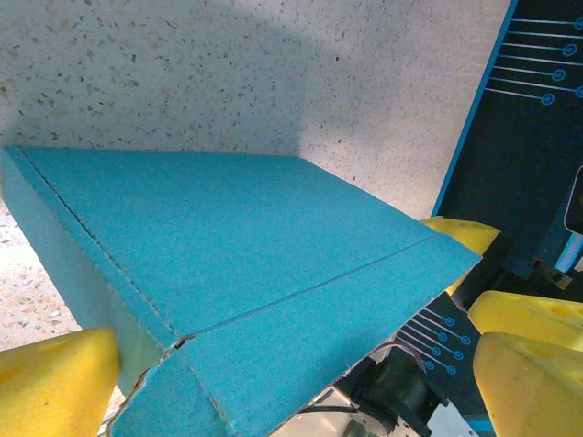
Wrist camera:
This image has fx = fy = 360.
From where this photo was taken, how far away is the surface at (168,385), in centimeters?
approximately 7.7 centimeters

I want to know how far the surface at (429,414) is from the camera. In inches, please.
approximately 15.9 inches

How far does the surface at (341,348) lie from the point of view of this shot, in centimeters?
approximately 10.2 centimeters

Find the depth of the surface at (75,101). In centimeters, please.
approximately 16.2 centimeters

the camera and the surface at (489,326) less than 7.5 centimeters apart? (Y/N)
N

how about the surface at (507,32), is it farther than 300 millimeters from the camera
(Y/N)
Y

